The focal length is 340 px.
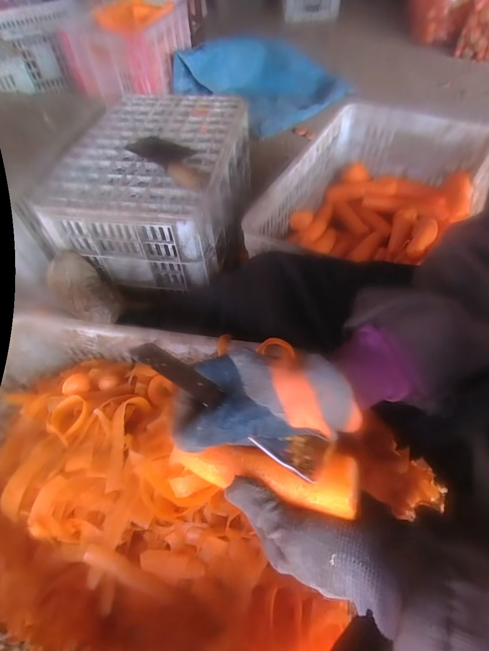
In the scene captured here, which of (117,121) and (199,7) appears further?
(199,7)

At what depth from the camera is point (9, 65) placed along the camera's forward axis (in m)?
1.06

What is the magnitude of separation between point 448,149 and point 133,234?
697mm

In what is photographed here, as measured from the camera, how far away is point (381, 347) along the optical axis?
24.7 cm

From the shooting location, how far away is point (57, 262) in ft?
2.12

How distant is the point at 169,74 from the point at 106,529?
167.3 centimetres

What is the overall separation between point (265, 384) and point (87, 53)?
1593 millimetres

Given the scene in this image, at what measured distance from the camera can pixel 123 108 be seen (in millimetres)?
839

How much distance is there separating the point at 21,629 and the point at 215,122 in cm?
90.4

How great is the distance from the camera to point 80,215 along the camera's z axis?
607 millimetres

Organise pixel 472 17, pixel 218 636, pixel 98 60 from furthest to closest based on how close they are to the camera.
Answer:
pixel 472 17 → pixel 98 60 → pixel 218 636

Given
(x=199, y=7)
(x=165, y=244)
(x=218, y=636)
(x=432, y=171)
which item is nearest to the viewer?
(x=218, y=636)

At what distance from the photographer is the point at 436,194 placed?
2.592 ft

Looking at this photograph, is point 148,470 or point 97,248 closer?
point 148,470

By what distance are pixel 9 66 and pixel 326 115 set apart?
3.500 feet

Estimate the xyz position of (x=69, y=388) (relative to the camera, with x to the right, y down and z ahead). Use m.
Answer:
(-0.243, 0.088, 0.471)

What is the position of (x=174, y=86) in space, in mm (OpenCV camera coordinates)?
(-311, -1065, 1513)

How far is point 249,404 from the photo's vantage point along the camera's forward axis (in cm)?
23.1

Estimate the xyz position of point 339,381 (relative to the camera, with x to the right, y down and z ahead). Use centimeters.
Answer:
(6.7, 3.9, 23.8)

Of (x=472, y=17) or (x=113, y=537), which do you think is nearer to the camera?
(x=113, y=537)

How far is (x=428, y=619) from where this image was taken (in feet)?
0.58

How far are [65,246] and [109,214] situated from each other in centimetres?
14.0

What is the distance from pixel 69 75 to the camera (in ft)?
4.80
